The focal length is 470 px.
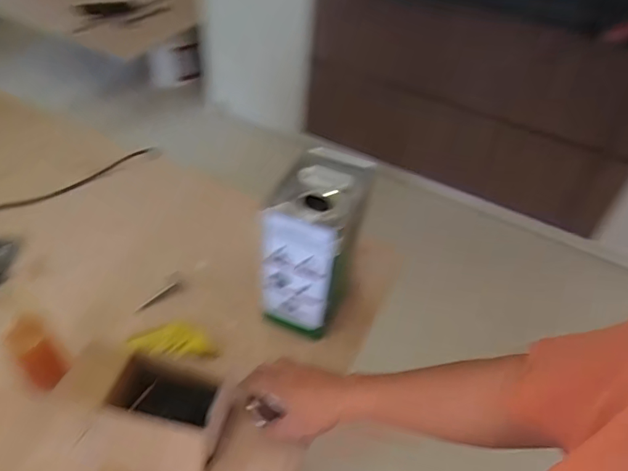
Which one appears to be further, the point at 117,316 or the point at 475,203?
the point at 475,203

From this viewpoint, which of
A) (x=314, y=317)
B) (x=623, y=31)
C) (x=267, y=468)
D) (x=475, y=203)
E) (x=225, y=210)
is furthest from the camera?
(x=475, y=203)

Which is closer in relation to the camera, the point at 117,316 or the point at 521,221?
the point at 117,316

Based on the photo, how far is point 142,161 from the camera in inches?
35.28

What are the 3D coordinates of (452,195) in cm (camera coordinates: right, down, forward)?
(62.4, -18.0, 213.8)

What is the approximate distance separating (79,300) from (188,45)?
2349 mm

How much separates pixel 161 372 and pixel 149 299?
16.3cm

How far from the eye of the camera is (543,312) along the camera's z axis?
66.20 inches

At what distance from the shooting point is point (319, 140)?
2.188 meters

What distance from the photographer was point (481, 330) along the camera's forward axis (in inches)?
66.21

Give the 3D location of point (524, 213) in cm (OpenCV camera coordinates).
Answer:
(96.6, -10.0, 216.5)

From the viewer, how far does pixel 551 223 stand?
2.203 meters

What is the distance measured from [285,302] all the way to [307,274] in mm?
66

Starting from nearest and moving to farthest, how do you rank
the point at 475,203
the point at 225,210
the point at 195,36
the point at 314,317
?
1. the point at 314,317
2. the point at 225,210
3. the point at 475,203
4. the point at 195,36

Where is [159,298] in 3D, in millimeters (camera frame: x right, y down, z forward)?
(-238, 98, 730)

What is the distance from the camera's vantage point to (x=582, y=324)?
1667mm

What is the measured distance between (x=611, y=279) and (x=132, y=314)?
1671 millimetres

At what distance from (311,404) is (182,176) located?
1.541ft

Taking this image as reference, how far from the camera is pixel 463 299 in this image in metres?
1.701

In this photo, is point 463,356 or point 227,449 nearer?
point 227,449

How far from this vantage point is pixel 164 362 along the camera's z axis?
23.33 inches

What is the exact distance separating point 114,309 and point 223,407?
0.774ft

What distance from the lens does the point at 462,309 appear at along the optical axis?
66.27 inches
